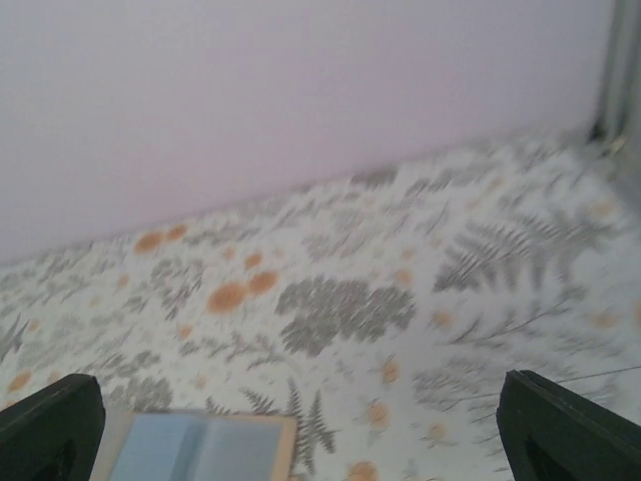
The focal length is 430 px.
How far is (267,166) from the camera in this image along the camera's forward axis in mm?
527

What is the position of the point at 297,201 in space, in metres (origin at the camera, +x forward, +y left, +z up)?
(0.525, 0.028, 0.047)

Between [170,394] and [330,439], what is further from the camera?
[170,394]

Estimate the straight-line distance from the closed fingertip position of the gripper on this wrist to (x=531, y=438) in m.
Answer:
0.046

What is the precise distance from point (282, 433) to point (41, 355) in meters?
0.308

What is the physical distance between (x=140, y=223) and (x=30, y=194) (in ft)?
0.470

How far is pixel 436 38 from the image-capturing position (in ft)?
1.436

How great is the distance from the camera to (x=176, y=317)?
43.4 cm

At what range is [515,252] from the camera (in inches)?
15.09

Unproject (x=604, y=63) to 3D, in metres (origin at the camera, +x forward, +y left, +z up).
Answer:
(0.458, -0.291, 0.182)

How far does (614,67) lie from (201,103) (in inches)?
16.89

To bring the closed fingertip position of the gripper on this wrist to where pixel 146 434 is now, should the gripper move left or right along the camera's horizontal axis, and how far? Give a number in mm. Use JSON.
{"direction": "left", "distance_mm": 137}

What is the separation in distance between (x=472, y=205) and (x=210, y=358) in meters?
0.293

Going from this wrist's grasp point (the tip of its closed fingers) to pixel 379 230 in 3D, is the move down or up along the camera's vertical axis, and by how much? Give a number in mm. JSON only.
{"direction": "up", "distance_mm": 45}

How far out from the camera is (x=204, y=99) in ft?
1.532

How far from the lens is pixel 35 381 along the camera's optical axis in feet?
1.379

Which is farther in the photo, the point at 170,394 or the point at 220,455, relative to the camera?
the point at 170,394

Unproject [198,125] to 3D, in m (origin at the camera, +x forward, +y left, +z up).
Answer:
(0.487, 0.140, 0.132)

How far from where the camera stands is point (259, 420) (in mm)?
322

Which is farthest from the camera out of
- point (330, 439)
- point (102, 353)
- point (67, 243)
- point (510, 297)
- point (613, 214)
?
point (67, 243)

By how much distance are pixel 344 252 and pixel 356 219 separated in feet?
0.156

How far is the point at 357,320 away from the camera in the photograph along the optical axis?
0.373m

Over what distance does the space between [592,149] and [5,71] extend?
24.94 inches

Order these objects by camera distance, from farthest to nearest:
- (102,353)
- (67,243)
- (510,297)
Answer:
(67,243), (102,353), (510,297)

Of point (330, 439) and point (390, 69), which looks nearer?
point (330, 439)

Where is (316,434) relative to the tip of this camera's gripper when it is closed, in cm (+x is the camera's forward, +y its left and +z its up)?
(21.3, -0.1, -10.5)

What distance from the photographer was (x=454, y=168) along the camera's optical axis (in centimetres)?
49.1
